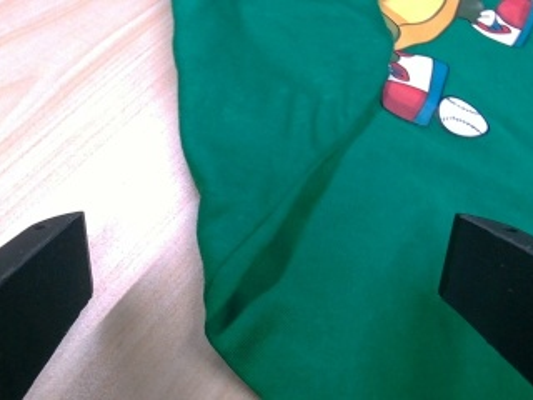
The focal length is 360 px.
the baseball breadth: 0.7in
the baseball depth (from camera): 5.2in
